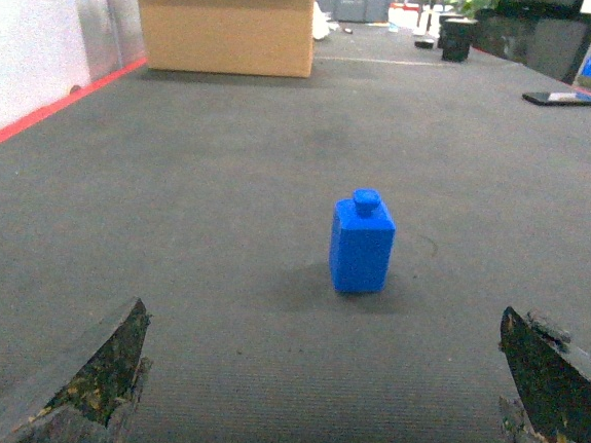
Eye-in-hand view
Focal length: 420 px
In this image, which is closer: the spot at (475, 240) or the spot at (154, 184)?
the spot at (475, 240)
Of the two, the spot at (45, 107) and the spot at (508, 280), which one is farther back?
the spot at (45, 107)
camera to the spot at (252, 121) distance pls
[mm] No need to be exact.
802mm
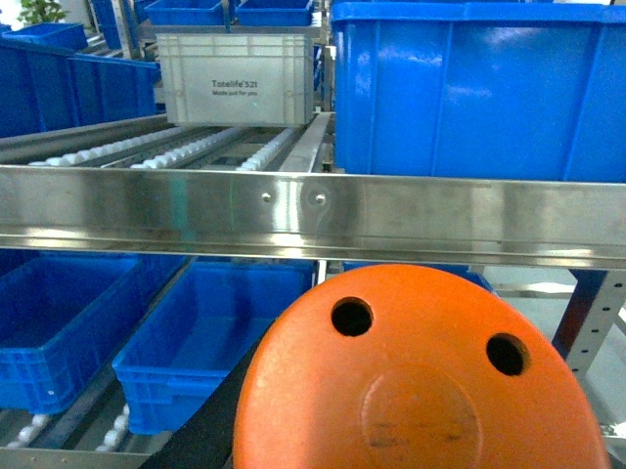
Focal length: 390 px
In this image, which is closer: the spot at (78, 374) or the spot at (546, 23)?
the spot at (546, 23)
Of the two, the spot at (181, 285) and the spot at (403, 75), which one is farther back?
the spot at (181, 285)
camera to the spot at (41, 76) distance pls
[mm] No need to be exact.
744mm
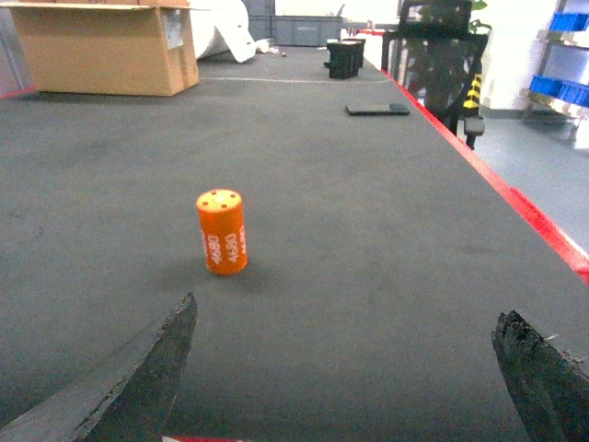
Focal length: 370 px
In this image, which is closer: the spot at (237, 108) or the spot at (118, 142)?
the spot at (118, 142)
Of the two, the spot at (508, 282) and the spot at (478, 208), which one is farther back?
the spot at (478, 208)
camera to the spot at (282, 358) distance pls
[mm] No need to be exact.
311mm
